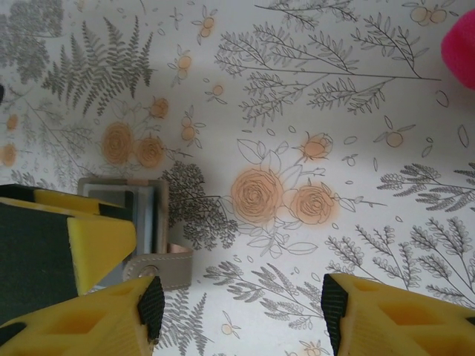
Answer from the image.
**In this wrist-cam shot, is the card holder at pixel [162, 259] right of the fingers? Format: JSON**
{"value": false}

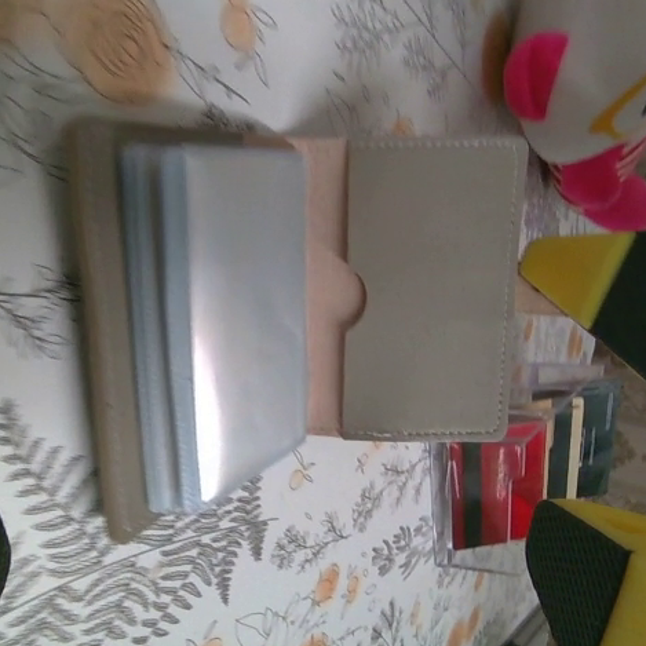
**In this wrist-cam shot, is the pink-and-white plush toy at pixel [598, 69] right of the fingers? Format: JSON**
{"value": true}

